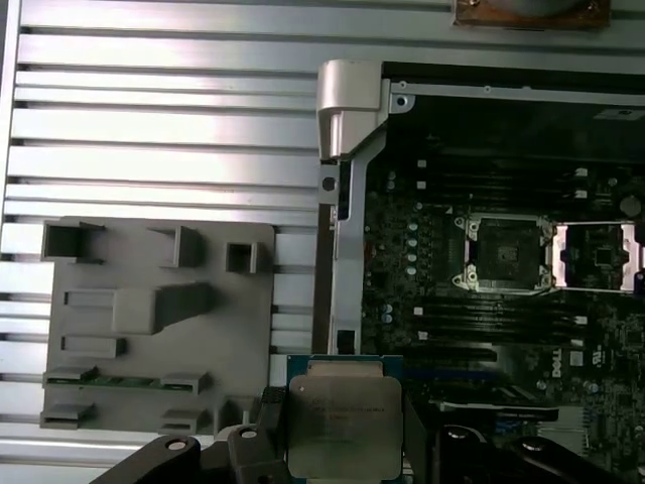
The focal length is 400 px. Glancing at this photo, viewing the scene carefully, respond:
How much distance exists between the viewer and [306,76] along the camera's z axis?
412mm

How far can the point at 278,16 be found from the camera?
417 mm

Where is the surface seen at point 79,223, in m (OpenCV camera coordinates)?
(-0.220, -0.021, 0.362)

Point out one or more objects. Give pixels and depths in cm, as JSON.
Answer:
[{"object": "cpu", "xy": [342, 425], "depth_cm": 14.9}]

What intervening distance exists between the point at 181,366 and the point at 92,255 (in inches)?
5.61

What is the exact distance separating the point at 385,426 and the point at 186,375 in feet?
0.927

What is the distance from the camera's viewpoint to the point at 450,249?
1.235ft

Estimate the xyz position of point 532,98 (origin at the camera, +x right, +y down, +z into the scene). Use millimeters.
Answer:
(125, -87, 234)

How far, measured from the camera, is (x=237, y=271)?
1.259 feet

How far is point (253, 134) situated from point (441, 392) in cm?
30.0

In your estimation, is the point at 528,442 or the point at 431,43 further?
the point at 431,43

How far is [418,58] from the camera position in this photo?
412mm

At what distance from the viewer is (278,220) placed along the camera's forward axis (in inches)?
15.90

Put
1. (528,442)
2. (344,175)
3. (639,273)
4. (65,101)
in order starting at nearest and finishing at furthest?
1. (528,442)
2. (344,175)
3. (639,273)
4. (65,101)

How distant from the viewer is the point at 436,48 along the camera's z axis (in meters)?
0.413

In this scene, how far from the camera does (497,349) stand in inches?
14.66

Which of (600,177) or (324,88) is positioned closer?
(324,88)

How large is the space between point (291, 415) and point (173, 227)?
256 millimetres
